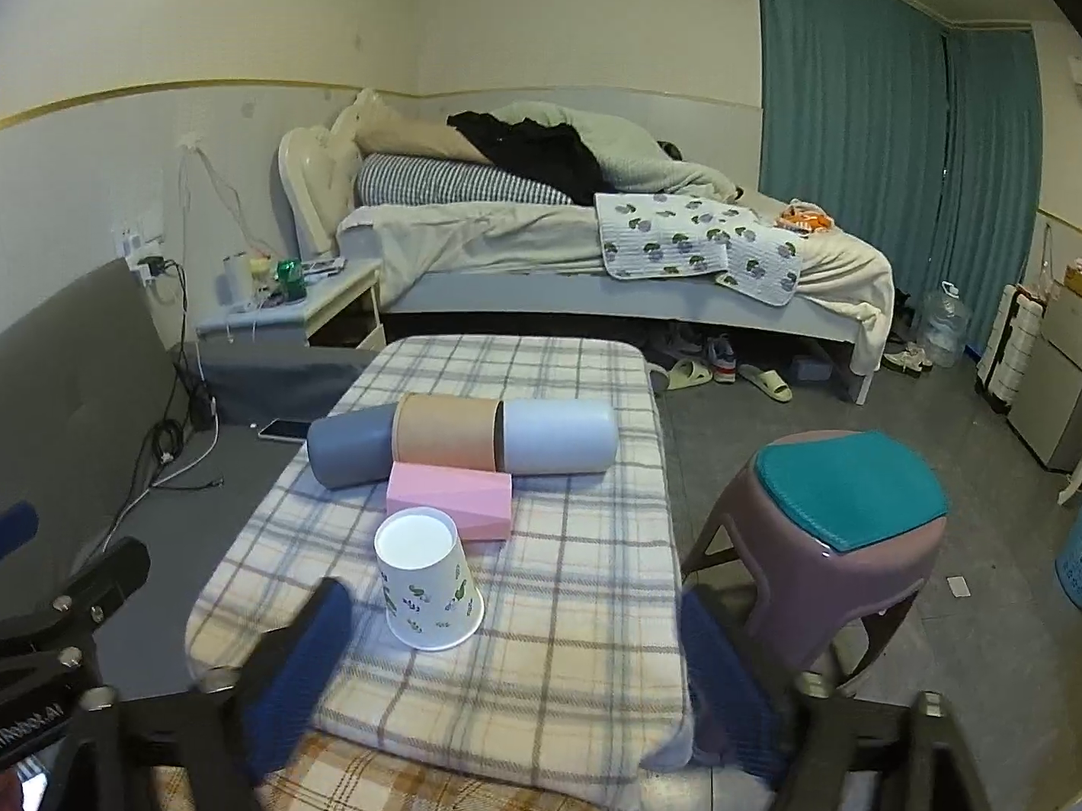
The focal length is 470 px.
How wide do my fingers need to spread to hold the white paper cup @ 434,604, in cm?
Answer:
5.6 cm
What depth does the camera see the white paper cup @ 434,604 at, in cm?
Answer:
28.3 cm
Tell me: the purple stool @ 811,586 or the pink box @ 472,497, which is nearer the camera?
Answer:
The pink box
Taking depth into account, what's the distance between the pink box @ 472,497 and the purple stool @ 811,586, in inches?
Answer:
15.0 in
